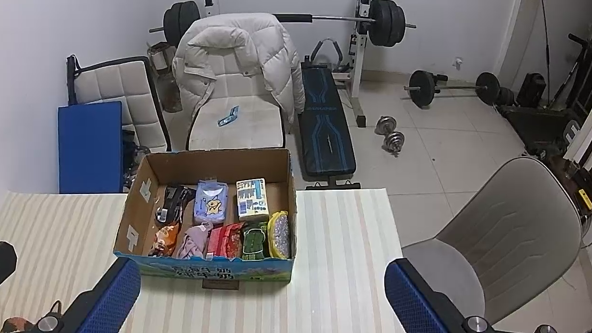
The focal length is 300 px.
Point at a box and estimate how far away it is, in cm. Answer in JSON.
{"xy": [230, 167], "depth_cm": 71.5}
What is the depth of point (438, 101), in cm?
237.8
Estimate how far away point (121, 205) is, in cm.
74.2
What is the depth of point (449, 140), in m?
1.997
